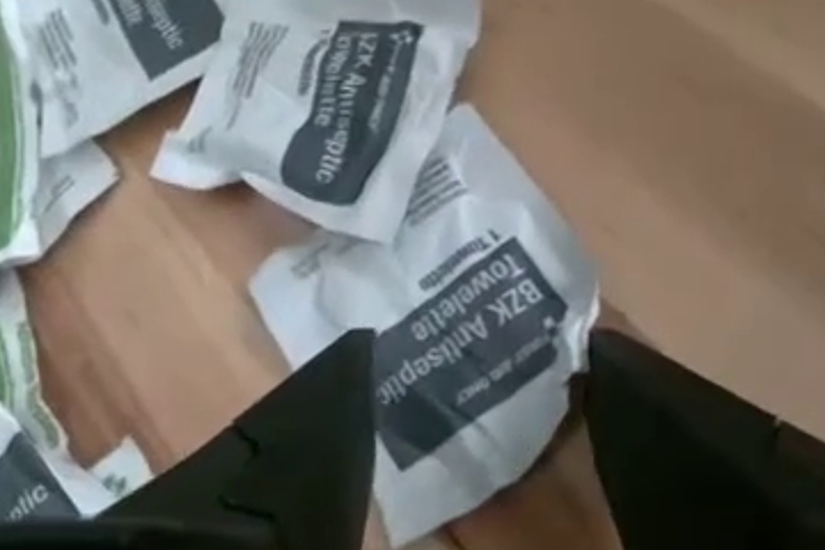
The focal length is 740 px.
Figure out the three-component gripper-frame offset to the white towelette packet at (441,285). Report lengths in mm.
7 mm left, 5 mm up, 12 mm forward.
